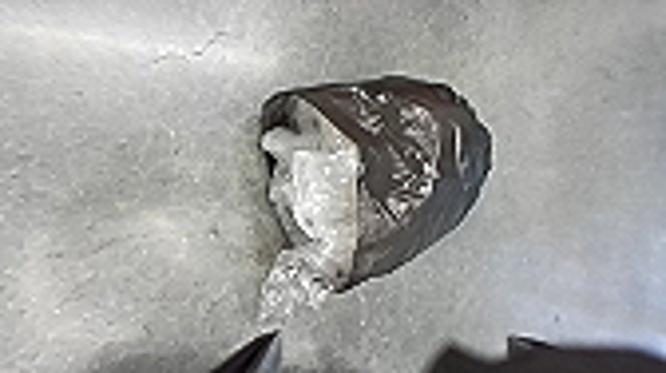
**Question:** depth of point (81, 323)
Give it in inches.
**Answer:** 18.4 inches

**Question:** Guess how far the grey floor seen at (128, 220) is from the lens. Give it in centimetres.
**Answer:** 49.4 centimetres

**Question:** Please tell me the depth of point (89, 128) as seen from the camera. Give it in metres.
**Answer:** 0.473 metres

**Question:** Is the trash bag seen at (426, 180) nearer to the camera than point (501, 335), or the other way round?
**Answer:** The trash bag seen at (426, 180)

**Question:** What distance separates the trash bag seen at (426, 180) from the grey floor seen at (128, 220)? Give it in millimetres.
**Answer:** 406 millimetres

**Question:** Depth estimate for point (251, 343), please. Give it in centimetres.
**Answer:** 16.4 centimetres

